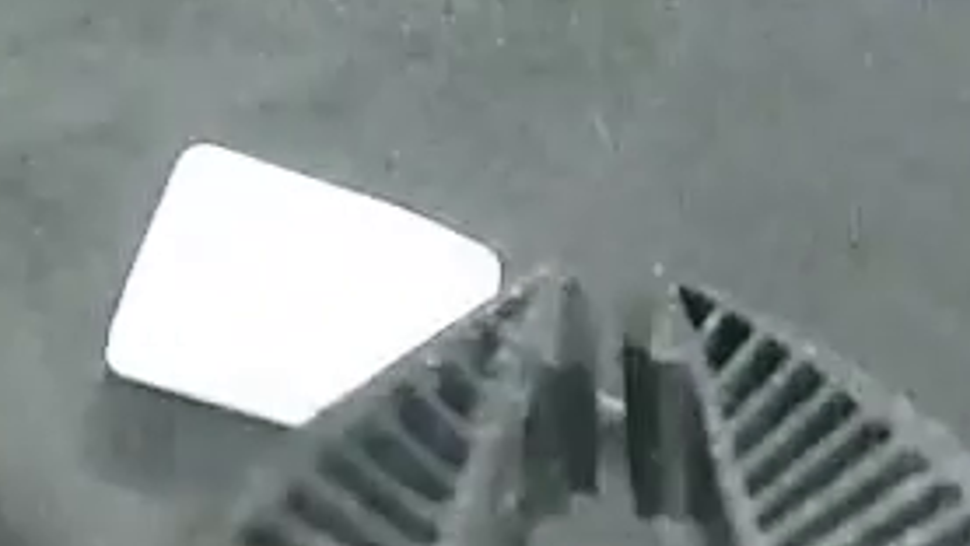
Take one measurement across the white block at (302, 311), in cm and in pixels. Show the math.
True span ≈ 3.8 cm
Opposite edges: (266, 423), (343, 190)
Apparent span = √((343 − 266)² + (423 − 190)²) = 245 px
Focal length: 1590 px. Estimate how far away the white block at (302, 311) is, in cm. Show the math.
Depth = focal length × true span / apparent span = 1590 × 3.8 / 245 = 24.7 cm
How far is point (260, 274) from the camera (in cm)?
23.6
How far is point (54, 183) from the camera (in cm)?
23.9
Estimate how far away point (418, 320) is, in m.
0.242
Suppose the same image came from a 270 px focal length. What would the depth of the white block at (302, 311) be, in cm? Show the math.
Depth = focal length × true span / apparent span = 270 × 3.8 / 245 = 4.2 cm
